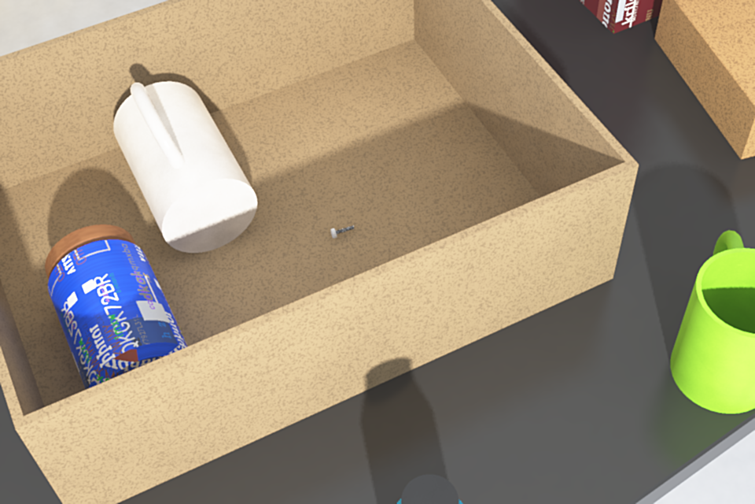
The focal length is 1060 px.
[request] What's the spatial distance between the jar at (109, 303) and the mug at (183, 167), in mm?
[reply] Somewhere around 119 mm.
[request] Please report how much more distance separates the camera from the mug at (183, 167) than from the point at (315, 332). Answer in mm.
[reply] Approximately 109 mm.
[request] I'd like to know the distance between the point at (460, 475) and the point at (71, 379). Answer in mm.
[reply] Best guess: 272 mm.
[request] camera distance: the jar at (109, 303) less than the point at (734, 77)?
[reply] Yep
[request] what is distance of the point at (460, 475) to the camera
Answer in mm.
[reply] I'd say 671 mm.
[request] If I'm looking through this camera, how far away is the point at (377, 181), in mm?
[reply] It's about 822 mm away.
